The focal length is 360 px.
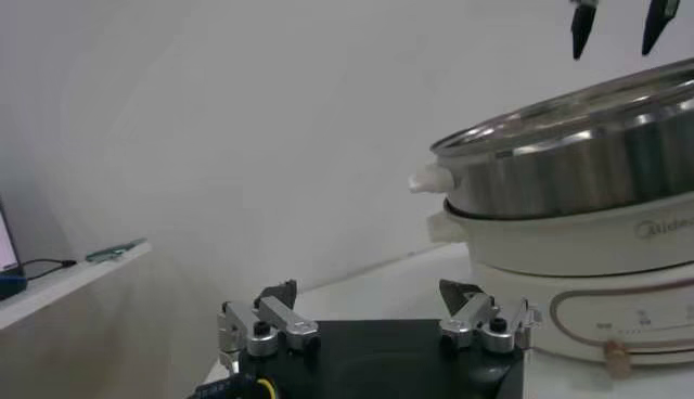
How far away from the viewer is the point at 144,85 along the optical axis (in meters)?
0.690

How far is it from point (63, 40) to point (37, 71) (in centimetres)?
8.2

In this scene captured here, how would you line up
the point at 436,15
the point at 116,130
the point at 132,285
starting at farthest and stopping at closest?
1. the point at 132,285
2. the point at 116,130
3. the point at 436,15

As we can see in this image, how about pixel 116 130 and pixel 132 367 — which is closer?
pixel 116 130

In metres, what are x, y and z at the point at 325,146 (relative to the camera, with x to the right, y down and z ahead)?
(-0.042, -0.114, 0.703)

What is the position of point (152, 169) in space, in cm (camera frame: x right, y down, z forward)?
(-39.6, -7.2, 72.3)

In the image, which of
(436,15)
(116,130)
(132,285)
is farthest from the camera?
(132,285)

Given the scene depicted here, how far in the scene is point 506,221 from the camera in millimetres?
313

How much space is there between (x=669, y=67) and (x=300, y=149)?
551mm

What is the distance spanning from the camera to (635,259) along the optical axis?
0.878ft

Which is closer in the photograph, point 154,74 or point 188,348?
point 154,74

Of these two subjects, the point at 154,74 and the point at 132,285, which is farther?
the point at 132,285

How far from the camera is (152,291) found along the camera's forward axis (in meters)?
0.773

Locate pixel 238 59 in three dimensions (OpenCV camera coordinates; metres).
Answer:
(-0.207, -0.277, 0.676)

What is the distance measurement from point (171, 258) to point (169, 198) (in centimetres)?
12.9

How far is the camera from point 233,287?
30.25 inches

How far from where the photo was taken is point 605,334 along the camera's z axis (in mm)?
288

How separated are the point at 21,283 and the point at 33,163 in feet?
1.173

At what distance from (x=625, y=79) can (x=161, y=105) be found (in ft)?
2.483

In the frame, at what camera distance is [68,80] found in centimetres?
69.4

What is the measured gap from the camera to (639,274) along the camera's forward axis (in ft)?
0.888

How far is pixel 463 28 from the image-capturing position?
0.652 m

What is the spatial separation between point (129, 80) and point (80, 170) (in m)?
0.214
